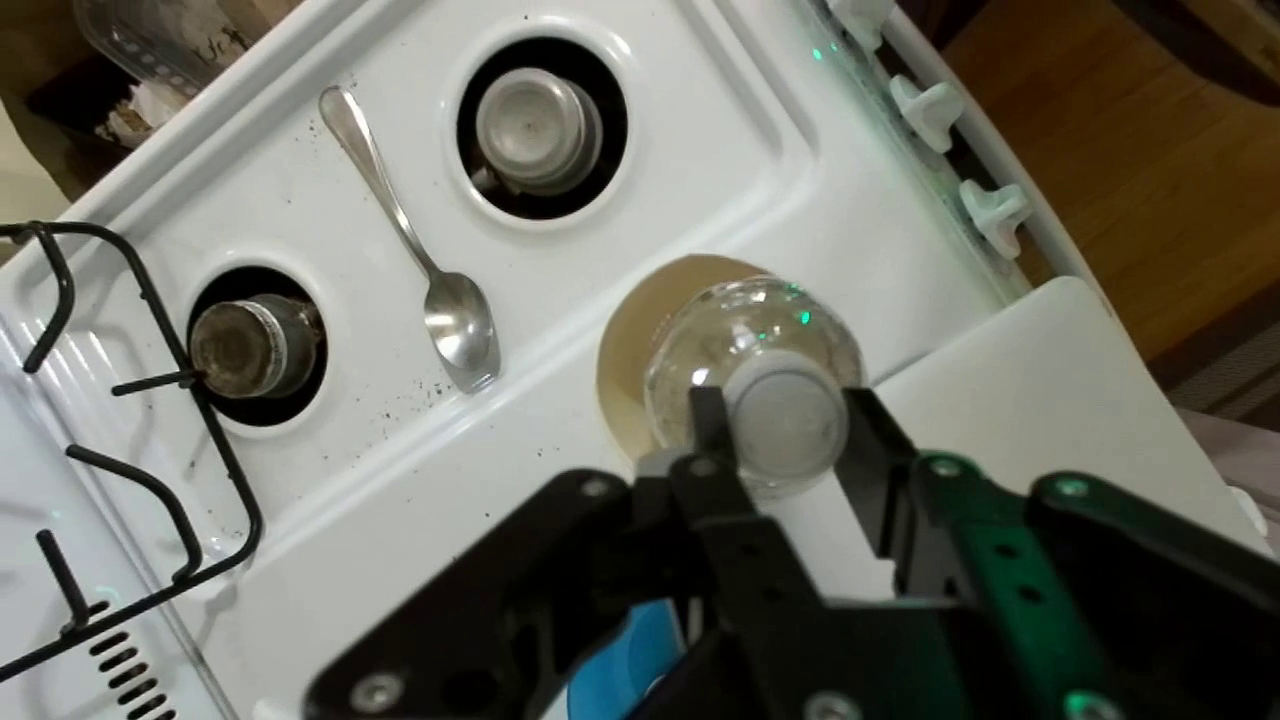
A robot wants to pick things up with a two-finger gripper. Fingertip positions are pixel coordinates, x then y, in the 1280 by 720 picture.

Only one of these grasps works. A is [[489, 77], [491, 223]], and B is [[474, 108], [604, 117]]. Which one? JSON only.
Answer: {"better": "B", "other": "slips"}

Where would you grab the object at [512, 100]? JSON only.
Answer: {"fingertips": [[497, 199], [574, 66]]}

